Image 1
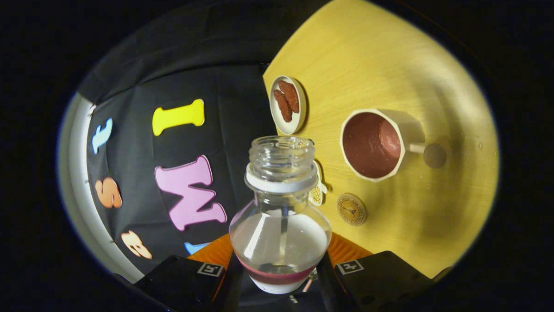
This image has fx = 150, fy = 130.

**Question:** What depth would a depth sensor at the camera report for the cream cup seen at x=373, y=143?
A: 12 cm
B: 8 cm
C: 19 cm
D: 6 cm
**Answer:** C

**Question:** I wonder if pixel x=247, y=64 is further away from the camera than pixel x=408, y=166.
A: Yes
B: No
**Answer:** A

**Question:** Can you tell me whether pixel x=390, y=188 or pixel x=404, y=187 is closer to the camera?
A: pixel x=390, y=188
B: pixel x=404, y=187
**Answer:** B

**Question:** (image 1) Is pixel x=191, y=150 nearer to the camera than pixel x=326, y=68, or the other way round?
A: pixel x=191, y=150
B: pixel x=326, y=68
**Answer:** B

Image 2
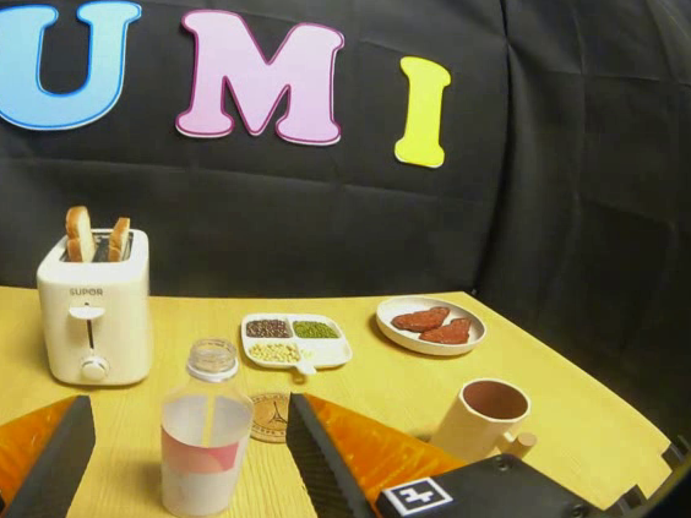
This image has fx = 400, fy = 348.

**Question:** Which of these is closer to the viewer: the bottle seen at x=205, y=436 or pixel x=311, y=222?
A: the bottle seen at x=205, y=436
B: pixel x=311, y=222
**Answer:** A

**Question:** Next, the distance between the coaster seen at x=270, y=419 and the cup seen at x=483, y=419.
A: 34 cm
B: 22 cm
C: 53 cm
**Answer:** B

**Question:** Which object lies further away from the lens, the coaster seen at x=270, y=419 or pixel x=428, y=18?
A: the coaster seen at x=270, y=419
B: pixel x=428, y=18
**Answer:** B

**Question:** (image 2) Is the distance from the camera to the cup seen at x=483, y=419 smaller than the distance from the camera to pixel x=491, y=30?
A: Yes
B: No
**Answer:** A

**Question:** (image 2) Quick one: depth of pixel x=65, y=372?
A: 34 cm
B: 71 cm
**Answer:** A

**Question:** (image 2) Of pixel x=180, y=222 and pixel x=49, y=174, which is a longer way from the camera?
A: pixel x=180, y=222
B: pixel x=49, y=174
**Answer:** A

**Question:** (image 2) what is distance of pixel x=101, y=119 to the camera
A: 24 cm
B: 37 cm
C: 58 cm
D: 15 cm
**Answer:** C

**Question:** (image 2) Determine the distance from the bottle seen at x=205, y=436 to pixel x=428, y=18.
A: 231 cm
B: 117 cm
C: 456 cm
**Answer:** B

